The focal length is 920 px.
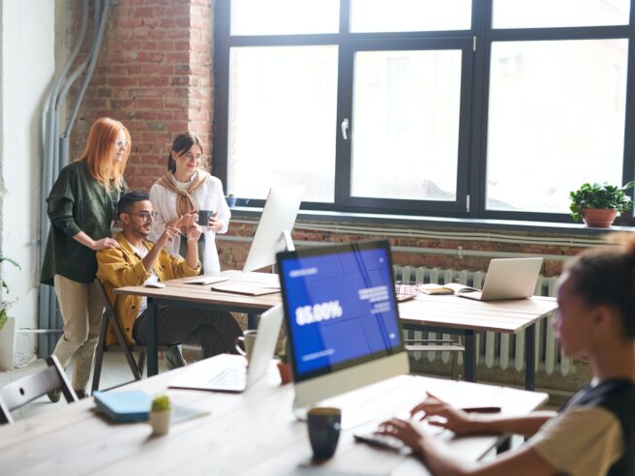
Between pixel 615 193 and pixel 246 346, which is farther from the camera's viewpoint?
pixel 615 193

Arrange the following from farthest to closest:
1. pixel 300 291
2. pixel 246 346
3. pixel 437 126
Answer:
pixel 437 126, pixel 246 346, pixel 300 291

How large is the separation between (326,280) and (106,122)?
2993 millimetres

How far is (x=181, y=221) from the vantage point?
4.97 metres

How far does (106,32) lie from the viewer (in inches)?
259

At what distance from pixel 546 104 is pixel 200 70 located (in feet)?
7.87

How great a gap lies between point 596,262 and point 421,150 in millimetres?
4337

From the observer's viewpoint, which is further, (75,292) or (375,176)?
(375,176)

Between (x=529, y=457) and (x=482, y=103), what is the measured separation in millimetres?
4381

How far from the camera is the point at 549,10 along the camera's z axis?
18.9 ft

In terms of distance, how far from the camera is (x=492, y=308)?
4.11 metres

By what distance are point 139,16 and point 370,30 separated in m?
1.62

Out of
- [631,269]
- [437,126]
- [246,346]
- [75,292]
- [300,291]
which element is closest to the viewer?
[631,269]

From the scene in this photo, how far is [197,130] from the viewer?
6.51 metres

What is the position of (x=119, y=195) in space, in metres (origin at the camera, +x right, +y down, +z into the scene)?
(-1.13, -0.24, 5.27)

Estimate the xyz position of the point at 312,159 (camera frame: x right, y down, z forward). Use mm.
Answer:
(-37, -556, 6489)

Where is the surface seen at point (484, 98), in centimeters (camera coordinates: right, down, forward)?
(108, -90, 593)

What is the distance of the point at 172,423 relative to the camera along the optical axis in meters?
2.34

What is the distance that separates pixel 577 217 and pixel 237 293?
227 centimetres

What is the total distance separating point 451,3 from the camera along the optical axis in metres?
6.01

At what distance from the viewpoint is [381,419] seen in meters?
2.43

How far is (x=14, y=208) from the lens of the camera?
6037 mm

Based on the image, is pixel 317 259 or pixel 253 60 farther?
pixel 253 60
